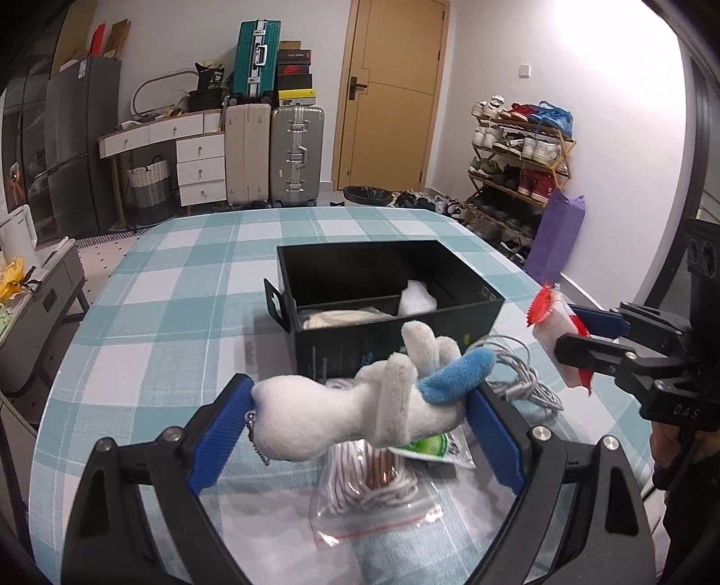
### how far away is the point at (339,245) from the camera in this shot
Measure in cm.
The point at (339,245) sits about 26.5 centimeters away.

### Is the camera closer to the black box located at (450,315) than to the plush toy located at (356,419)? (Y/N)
N.

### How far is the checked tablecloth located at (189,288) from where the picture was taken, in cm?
I'd say 29.8 centimeters.

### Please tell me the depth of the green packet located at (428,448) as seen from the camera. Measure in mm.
Depth: 147 millimeters.

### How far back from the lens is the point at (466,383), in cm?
Looks like 9.5 centimeters.

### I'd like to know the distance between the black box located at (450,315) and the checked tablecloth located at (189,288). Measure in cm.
It's about 29.7 centimeters.

